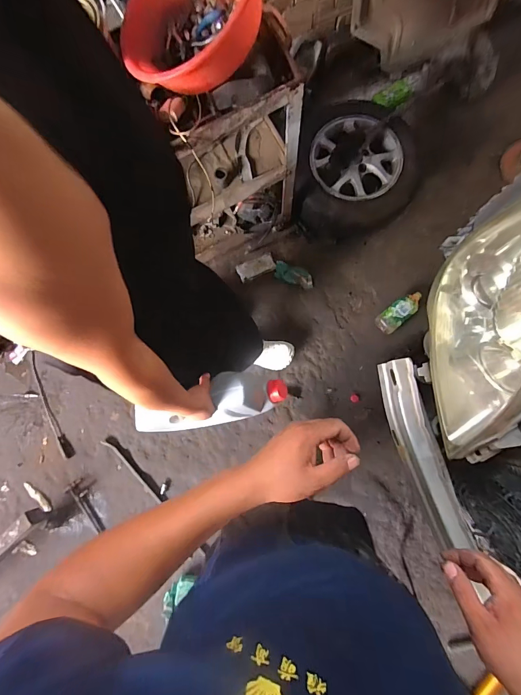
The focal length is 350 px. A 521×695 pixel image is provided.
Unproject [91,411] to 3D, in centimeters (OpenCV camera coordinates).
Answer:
(-73.9, 27.8, 151.9)

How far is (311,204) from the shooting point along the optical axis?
1.484 metres

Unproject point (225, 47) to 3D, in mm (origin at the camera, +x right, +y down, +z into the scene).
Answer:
(-74, -629, 727)

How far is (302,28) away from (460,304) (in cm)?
143.3

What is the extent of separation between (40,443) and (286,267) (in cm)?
132.1

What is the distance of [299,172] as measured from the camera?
4.676 ft

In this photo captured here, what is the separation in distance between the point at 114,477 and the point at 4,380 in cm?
69.5

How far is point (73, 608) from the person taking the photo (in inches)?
13.36

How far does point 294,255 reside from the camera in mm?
1568

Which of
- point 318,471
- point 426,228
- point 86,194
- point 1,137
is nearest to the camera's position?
point 1,137

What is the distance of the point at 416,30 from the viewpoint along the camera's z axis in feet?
4.856

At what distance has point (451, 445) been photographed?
0.625m

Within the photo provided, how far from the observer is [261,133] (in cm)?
118.3

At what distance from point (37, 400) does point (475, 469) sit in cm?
163.8

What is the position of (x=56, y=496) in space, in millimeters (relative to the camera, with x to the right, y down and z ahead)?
(-856, 622, 1452)

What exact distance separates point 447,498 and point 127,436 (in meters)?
1.248

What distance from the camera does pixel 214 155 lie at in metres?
1.206

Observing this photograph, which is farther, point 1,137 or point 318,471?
point 318,471

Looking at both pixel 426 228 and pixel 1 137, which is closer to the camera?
pixel 1 137

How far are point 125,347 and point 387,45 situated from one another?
70.32 inches

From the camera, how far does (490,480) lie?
716mm

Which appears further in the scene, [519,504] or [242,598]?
[519,504]

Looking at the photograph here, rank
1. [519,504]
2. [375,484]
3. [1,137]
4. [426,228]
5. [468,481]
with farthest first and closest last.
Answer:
[426,228] → [375,484] → [468,481] → [519,504] → [1,137]
